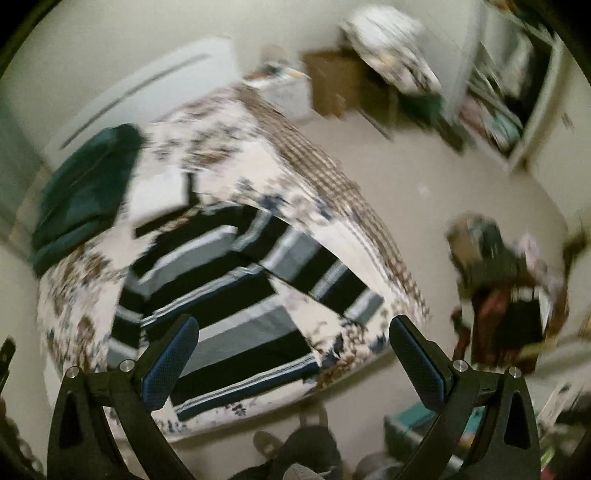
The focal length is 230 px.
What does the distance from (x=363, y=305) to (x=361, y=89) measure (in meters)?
1.83

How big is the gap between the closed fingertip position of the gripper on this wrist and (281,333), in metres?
0.41

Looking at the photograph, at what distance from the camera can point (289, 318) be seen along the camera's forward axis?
527 millimetres

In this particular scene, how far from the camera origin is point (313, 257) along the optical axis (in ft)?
1.88

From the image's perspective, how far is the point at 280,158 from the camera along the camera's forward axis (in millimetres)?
780

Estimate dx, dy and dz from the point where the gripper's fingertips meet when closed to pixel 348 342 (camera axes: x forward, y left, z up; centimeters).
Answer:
(36.6, -12.7, -18.2)

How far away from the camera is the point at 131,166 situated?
920 millimetres

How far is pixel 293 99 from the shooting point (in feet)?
4.71

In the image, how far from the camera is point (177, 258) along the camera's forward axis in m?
0.62

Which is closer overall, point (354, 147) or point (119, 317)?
point (119, 317)

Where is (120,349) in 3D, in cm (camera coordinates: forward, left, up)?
(50.5, 54.2, -31.0)

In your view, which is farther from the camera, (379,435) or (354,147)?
(354,147)

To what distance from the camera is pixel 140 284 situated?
0.59m

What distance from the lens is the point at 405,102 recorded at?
64.25 inches

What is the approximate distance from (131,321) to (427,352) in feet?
2.44

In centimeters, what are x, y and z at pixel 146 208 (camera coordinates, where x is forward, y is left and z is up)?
(65.5, 50.6, 14.5)

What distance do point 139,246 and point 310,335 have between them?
0.66 m

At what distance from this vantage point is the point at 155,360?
79 mm

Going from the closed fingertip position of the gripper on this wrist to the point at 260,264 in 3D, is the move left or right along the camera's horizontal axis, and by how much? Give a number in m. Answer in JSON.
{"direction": "left", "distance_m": 0.088}

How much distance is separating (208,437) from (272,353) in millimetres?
701

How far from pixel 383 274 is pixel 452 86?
2.09m

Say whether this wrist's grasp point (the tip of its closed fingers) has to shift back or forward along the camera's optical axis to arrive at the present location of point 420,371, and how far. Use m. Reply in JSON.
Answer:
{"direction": "back", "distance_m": 0.043}

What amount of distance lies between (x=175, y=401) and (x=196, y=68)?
1876 mm

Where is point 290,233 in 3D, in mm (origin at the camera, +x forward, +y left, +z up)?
(609, 11, 46)

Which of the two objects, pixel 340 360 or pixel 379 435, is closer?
pixel 340 360

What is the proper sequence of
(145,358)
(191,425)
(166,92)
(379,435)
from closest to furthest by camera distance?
(145,358) < (191,425) < (379,435) < (166,92)

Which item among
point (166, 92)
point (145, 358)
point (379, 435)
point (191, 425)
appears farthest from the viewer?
point (166, 92)
